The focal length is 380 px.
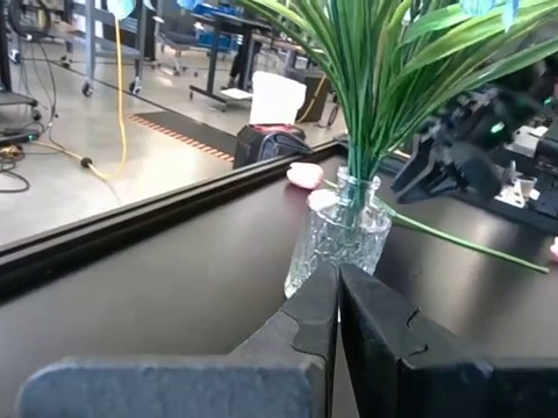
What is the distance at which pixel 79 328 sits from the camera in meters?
0.237

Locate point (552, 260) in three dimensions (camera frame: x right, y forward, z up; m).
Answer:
(0.354, 0.460, -0.067)

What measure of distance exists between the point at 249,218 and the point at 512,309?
0.274 m

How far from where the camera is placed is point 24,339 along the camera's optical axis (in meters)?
0.223

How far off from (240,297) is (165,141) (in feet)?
9.551

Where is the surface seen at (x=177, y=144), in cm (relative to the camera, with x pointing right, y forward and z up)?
(-78.2, 297.9, 50.0)

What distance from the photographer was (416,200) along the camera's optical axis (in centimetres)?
45.0

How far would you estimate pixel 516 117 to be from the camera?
0.394 meters

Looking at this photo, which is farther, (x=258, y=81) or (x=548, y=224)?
(x=258, y=81)

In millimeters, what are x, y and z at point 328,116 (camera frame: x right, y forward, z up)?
(590, 4442, 1094)

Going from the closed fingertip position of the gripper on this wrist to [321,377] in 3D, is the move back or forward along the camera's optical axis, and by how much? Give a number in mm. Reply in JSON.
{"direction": "back", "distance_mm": 74}

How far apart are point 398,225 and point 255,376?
0.452 meters

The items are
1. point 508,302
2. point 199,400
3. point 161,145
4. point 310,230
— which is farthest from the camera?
point 161,145

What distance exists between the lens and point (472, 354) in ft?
0.183

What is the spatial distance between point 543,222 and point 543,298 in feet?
0.787

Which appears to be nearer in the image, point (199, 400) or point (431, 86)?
point (199, 400)

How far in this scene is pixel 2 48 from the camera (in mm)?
2915

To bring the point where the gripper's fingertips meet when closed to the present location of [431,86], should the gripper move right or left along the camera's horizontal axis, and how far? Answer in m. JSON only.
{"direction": "right", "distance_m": 0.065}

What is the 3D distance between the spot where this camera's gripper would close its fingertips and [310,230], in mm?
155

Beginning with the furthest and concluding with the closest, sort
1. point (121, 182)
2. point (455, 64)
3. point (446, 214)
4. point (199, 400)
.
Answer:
point (121, 182) > point (446, 214) > point (455, 64) > point (199, 400)

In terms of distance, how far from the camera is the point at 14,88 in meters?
3.108

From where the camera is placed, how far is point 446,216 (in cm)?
52.1

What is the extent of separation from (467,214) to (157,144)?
2.685 meters

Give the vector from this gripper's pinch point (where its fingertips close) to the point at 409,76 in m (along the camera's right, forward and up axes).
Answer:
(0.051, 0.085, 0.090)

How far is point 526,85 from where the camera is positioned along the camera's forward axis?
1.238 ft

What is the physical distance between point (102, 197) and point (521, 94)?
204.0 centimetres

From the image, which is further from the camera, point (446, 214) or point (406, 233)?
point (446, 214)
